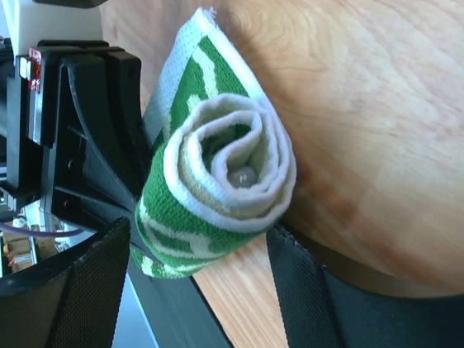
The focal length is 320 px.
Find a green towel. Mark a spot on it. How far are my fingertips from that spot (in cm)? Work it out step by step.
Where the fingertips would meet: pixel (198, 229), depth ~ 14.9 cm
Green towel: pixel (220, 184), depth ~ 10.8 cm
Forward = object depth - fingertip depth = 10.8 - 14.9 = -4.1 cm
Right of the fingertips ~ 0.7 cm
Down from the fingertips ~ -2.1 cm
Straight-line distance = sqrt(forward**2 + right**2 + down**2) = sqrt((-4.1)**2 + 0.7**2 + (-2.1)**2) = 4.7 cm
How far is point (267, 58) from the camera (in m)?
0.139
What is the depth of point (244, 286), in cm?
17.6
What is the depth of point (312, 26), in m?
0.116
